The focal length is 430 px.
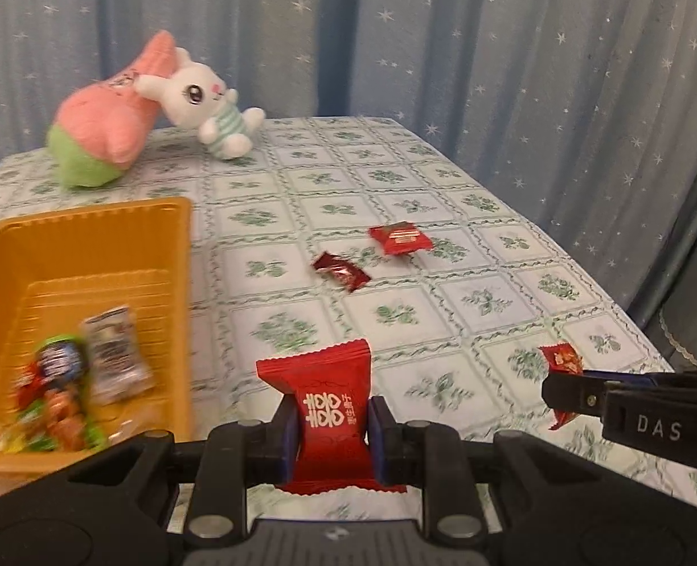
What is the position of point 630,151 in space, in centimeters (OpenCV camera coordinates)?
(77.8, -37.2, 94.5)

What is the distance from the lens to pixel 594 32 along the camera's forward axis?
2.268 ft

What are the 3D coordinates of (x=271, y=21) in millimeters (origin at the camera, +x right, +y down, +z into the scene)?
(-136, -478, 658)

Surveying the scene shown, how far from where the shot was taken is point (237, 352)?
12.43 inches

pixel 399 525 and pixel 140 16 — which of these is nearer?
pixel 399 525

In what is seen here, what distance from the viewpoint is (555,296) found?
41.6 cm

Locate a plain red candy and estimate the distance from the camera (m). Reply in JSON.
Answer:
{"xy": [328, 414], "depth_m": 0.137}

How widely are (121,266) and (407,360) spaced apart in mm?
277

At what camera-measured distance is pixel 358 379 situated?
14.8 centimetres

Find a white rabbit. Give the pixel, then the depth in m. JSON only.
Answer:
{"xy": [208, 107], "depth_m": 0.516}

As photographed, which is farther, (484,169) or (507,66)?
(484,169)

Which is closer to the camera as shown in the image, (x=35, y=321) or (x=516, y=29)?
(x=35, y=321)

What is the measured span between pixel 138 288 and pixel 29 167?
0.438 m

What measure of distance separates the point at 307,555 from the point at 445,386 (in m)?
0.274

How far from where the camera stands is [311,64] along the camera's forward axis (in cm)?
70.2

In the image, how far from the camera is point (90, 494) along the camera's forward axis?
59 mm

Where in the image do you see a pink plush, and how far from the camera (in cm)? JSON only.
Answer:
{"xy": [103, 130], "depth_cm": 43.2}

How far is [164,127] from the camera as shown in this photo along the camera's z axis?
68.8 centimetres

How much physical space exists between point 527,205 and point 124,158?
882 mm

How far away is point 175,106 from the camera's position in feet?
1.602

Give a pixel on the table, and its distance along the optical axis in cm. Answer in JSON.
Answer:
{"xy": [462, 306], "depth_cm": 38.8}
